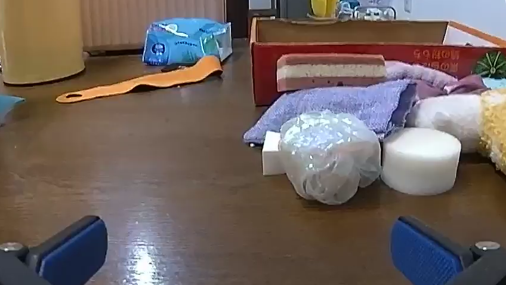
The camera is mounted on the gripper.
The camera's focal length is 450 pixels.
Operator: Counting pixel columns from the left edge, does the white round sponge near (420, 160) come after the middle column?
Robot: yes
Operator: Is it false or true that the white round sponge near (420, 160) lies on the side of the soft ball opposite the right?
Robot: false
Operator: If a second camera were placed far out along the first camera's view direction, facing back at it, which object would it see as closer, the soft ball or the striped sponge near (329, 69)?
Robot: the striped sponge
